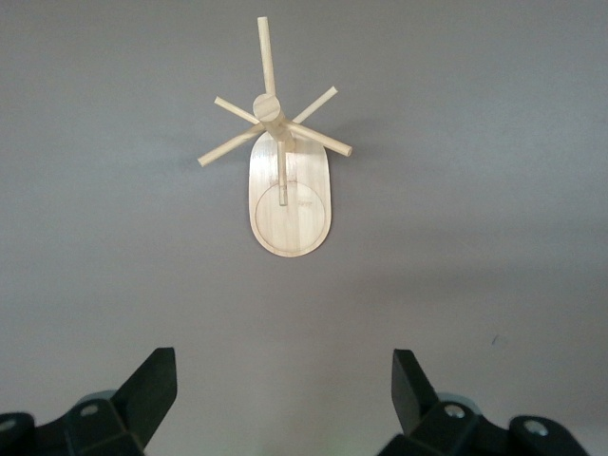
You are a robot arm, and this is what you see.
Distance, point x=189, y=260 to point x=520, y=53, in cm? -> That's roughly 65 cm.
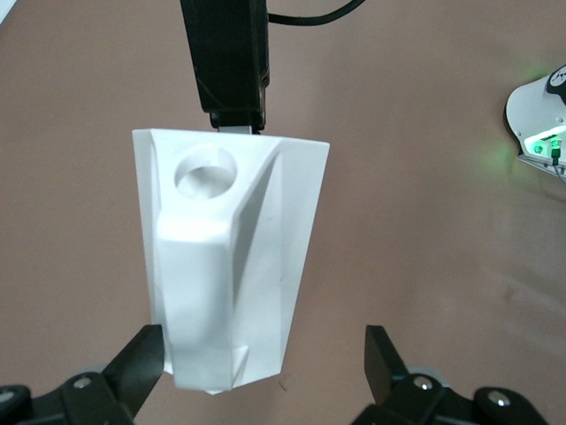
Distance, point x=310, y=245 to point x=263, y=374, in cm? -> That's roughly 42 cm.
